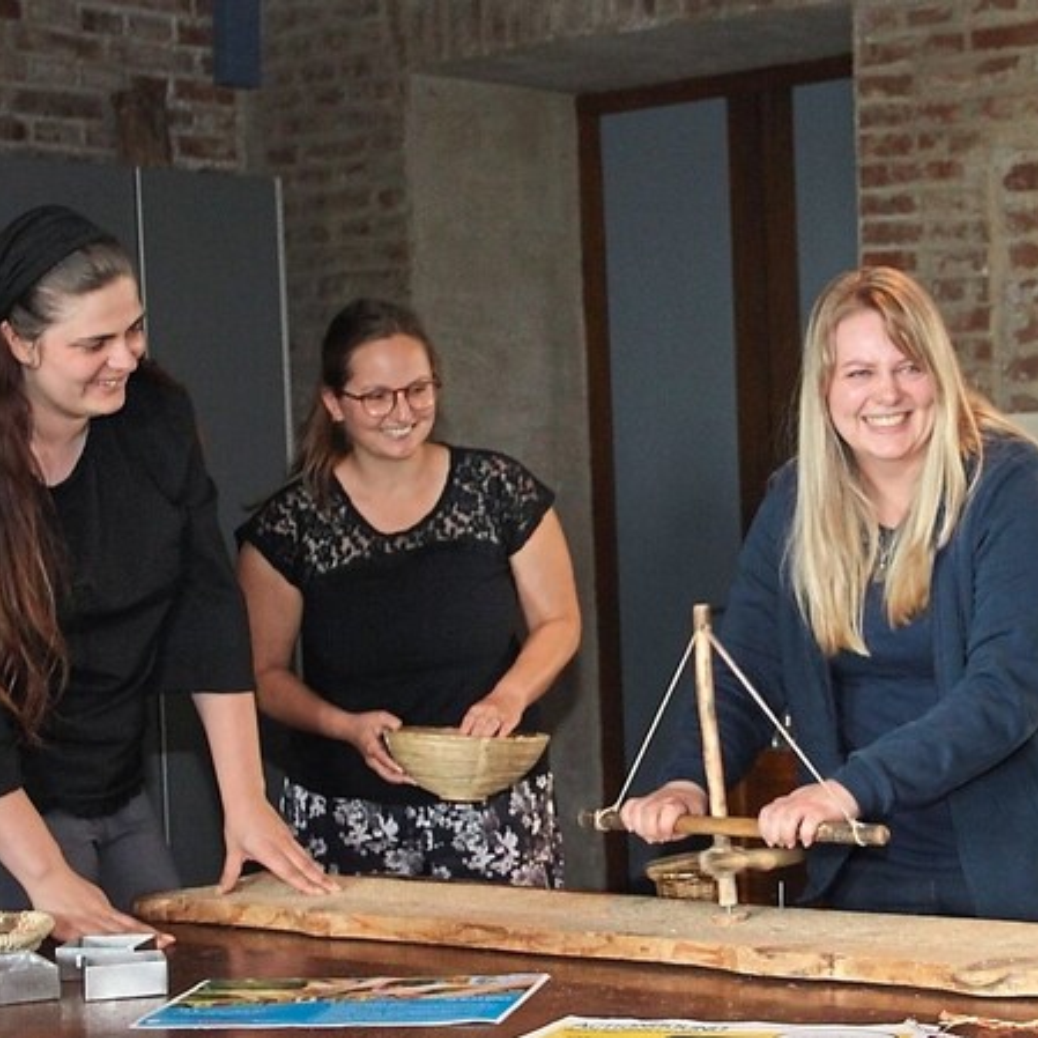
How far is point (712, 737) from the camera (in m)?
3.145
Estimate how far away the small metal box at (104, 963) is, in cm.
289.5
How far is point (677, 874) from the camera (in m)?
3.141
